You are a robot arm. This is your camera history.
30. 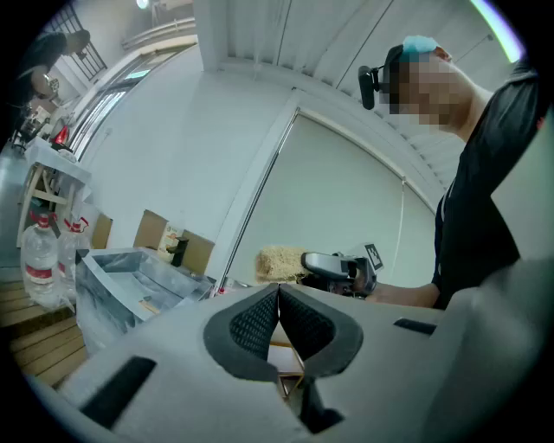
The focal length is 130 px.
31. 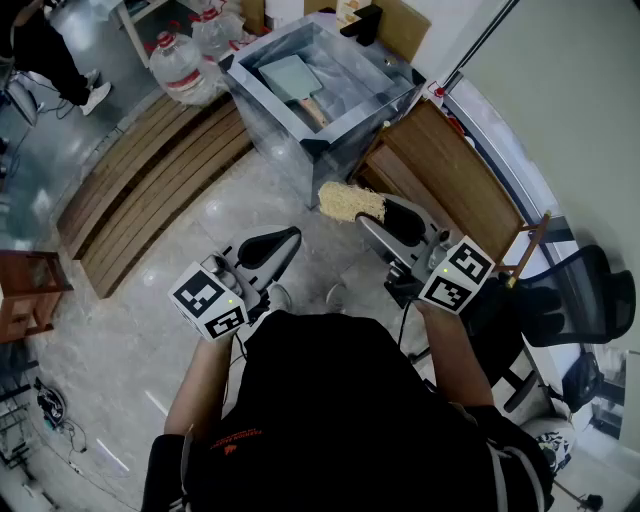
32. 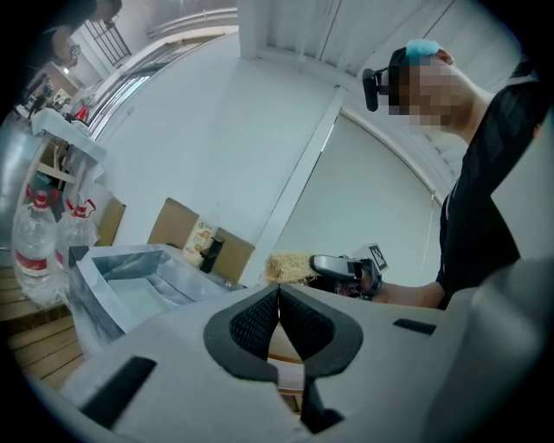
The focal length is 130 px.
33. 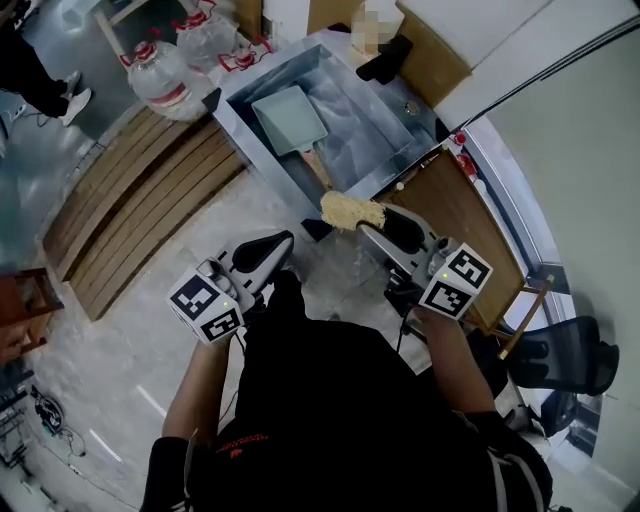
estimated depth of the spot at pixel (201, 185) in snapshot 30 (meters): 0.81
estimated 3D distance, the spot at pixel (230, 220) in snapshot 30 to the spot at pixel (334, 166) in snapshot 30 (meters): 1.19
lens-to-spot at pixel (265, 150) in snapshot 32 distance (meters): 0.76
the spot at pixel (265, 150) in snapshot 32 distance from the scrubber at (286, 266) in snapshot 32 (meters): 0.78
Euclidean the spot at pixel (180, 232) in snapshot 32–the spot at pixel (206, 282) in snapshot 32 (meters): 0.34
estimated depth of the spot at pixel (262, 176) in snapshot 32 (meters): 0.73
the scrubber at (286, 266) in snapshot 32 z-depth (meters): 0.17
